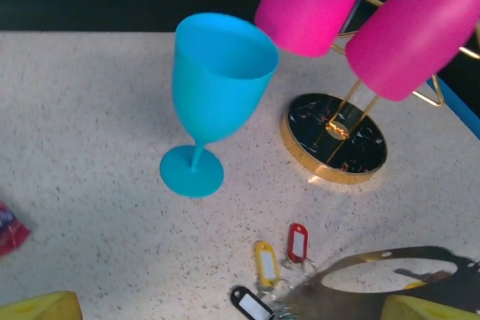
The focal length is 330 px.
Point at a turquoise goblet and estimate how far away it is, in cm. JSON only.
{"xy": [209, 83], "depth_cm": 23.3}
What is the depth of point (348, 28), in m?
0.652
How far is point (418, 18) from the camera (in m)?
0.256
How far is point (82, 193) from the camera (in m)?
0.335
